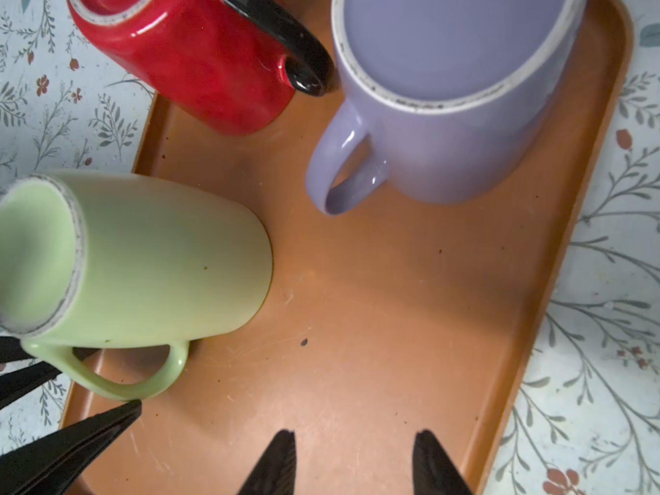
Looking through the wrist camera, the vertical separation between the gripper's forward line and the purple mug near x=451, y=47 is 3.8 inches up.
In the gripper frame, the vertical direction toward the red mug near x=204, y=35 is up.
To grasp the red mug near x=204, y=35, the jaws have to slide left.
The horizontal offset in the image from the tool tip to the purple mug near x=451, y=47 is 1.2 inches right.
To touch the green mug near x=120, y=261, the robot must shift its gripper 3.4 inches left, 1.3 inches up and 2.0 inches forward.
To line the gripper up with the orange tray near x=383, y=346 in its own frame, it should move 0.7 inches right and 1.4 inches down.
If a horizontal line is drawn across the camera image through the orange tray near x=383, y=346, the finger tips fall below it.
